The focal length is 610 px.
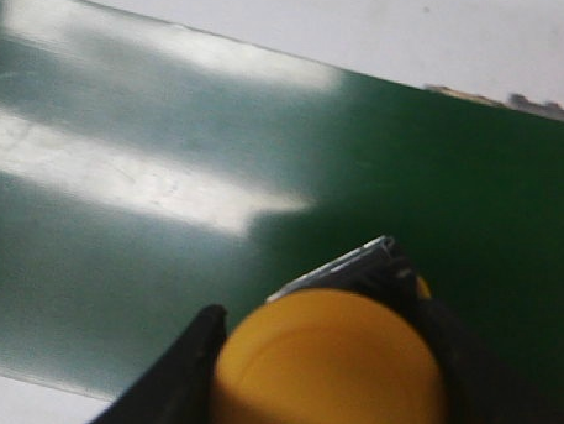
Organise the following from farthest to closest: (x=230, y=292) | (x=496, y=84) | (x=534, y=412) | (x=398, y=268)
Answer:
(x=496, y=84), (x=230, y=292), (x=398, y=268), (x=534, y=412)

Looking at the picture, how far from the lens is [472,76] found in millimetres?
307

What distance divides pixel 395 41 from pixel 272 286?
15.2 cm

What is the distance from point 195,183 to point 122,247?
0.04m

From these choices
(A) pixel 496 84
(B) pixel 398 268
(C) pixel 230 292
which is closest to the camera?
(B) pixel 398 268

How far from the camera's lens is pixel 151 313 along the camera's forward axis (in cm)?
23.6

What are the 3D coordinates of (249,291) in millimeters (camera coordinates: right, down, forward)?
(-12, 30, 235)

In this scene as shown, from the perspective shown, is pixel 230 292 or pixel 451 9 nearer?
pixel 230 292

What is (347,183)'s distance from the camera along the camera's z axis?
0.23 m

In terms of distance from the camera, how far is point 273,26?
312 mm

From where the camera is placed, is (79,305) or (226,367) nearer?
(226,367)

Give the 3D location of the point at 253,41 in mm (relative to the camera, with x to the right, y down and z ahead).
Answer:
(-15, -88, 312)

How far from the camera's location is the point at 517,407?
7.7 cm

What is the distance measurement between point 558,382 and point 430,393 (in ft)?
0.56

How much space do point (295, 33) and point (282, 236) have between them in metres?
0.13

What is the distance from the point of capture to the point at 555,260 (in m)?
0.23

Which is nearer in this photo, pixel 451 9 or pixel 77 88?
pixel 77 88

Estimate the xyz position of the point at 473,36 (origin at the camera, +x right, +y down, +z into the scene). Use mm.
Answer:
(99, -91, 307)

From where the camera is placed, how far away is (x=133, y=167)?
0.24 m

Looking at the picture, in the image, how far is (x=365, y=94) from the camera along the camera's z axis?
235 mm

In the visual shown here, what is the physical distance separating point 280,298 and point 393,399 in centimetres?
2.3

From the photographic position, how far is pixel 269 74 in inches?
9.30

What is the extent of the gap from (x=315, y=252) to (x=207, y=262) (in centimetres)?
4.1
